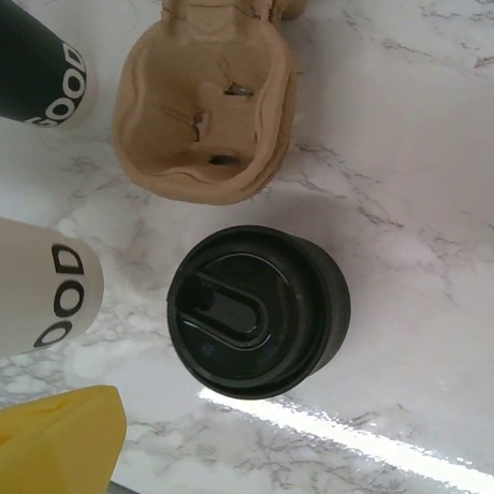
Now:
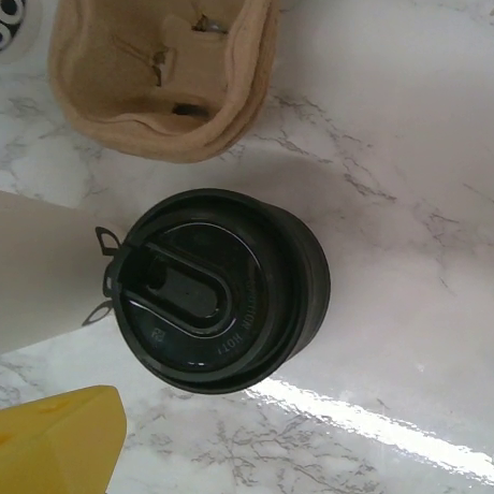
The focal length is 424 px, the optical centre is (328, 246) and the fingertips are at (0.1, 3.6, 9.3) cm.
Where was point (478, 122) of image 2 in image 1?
[470, 157]
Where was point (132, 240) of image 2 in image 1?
[184, 270]
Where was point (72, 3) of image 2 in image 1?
[130, 81]
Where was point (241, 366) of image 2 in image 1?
[277, 373]
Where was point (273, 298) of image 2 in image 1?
[302, 314]
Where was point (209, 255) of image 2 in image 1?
[248, 280]
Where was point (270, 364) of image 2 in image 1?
[302, 371]
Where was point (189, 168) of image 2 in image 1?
[225, 209]
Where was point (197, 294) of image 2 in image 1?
[239, 313]
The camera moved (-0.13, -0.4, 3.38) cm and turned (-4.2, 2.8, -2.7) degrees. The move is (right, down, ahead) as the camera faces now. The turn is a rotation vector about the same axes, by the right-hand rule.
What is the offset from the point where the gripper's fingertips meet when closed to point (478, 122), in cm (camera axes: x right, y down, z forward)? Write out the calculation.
In image 1: (470, 157)
Lens distortion: small
With the camera's turn undone = (470, 157) rotated by (4.2, -2.8, 2.7) degrees = (454, 132)
Shift in x = 454 - 478 = -24 px
Pixels from centre = 454 - 328 = 126 px
Depth = (focal length · move right - pixels from centre · move ahead) / shift = (424 · (-0.13) - 126 · 3.38) / (-24) = (-55.12 - 425.88) / (-24) = -481 / (-24) = 20.0 cm
Right of the camera = (x - centre x) · depth / focal length = (478 - 328) · 20.0 / 424 = 7.1 cm
Down from the camera = (y - centre y) · depth / focal length = (122 - 246) · 20.0 / 424 = -5.8 cm
Offset = (right, down, depth) - fingertips = (7.1, -5.8, 20.0) - (0.1, 3.6, 9.3) = (7.0, -9.4, 10.7) cm
Is that point where the fingertips would close? no
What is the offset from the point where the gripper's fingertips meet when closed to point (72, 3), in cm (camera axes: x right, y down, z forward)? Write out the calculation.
In image 1: (130, 81)
Lens distortion: small
With the camera's turn undone = (130, 81) rotated by (4.2, -2.8, 2.7) degrees = (106, 29)
Shift in x = 106 - 72 = 34 px
Pixels from centre = 106 - 328 = -222 px
Depth = (focal length · move right - pixels from centre · move ahead) / shift = (424 · (-0.13) - (-222) · 3.38) / 34 = (-55.12 - (-750.36)) / 34 = 695.24 / 34 = 20.4 cm
Right of the camera ≈ -12.5 cm
Down from the camera ≈ -11.8 cm
Offset = (right, down, depth) - fingertips = (-12.5, -11.8, 20.4) - (0.1, 3.6, 9.3) = (-12.6, -15.4, 11.1) cm
Is that point where the fingertips would close? no
